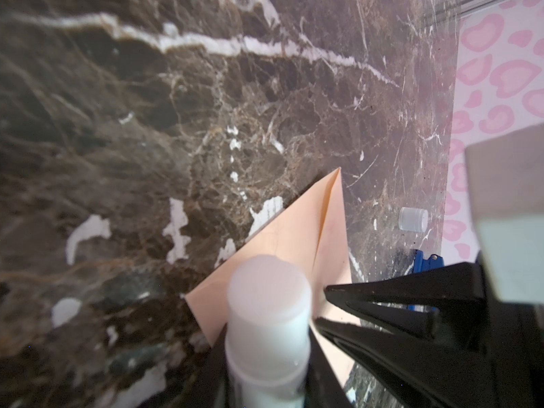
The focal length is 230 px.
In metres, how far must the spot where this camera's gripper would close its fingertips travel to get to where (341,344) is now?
0.063

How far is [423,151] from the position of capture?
35.1cm

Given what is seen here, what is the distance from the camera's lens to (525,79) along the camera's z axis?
0.512 metres

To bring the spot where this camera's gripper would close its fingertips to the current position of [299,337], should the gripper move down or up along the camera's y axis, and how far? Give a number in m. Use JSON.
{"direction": "up", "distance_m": 0.018}

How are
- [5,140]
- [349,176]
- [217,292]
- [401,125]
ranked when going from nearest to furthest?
[5,140] < [217,292] < [349,176] < [401,125]

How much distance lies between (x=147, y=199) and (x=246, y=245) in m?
0.045

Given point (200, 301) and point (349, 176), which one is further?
point (349, 176)

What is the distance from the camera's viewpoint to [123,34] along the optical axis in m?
0.062

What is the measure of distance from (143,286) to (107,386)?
1.06 inches

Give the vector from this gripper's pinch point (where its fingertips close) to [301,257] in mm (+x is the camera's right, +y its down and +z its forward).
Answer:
(20, -23, 35)

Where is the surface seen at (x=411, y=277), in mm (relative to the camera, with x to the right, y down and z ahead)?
(73, 36, 123)

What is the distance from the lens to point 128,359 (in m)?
0.068

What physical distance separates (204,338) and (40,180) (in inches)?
2.78

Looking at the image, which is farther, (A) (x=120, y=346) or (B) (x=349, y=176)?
(B) (x=349, y=176)

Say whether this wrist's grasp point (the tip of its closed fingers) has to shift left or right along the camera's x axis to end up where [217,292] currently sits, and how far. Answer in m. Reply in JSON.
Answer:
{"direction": "left", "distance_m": 0.018}

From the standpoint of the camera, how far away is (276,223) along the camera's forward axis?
4.43 inches

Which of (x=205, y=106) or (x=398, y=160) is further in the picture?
(x=398, y=160)

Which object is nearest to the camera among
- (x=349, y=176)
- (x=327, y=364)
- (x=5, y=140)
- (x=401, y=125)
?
(x=5, y=140)

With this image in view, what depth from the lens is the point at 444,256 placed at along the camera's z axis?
62.4 cm

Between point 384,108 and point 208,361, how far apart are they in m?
0.229

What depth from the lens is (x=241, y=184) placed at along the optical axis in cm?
9.6

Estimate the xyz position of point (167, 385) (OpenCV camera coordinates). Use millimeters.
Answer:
(-37, 59, 78)

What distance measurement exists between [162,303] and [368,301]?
0.368 ft

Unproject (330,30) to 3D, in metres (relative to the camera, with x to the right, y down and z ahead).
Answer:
(0.035, -0.097, 0.138)

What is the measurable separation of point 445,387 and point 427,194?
371 millimetres

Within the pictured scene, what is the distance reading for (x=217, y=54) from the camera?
0.274 feet

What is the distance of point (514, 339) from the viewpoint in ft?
0.285
